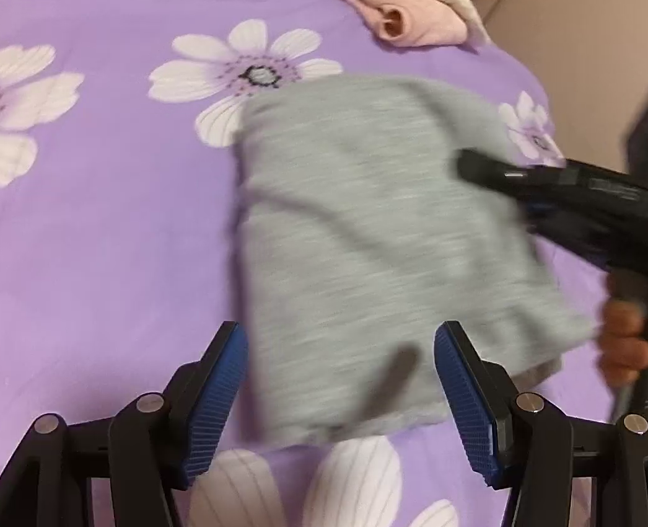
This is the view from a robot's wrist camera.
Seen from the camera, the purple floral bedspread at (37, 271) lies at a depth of 18.0 centimeters.
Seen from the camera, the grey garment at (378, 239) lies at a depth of 18.8 centimeters.
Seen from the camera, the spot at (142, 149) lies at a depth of 26.8 centimeters.
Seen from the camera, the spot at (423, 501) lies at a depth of 20.1 centimeters.
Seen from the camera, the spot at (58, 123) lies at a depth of 24.4 centimeters.
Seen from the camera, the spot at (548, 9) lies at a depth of 102.3 centimeters.
